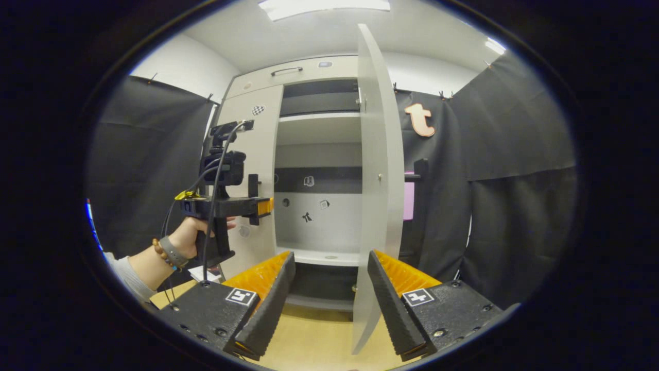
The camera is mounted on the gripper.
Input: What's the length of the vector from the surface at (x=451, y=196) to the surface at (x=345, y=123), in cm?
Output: 51.0
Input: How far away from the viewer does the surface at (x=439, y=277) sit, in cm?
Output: 56.0
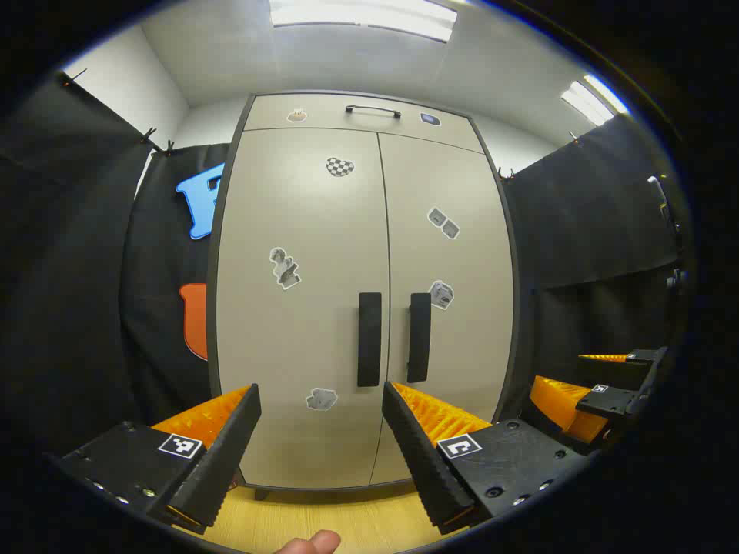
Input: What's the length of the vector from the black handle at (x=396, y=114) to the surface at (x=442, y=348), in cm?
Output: 65.0
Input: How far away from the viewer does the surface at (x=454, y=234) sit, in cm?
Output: 50.6
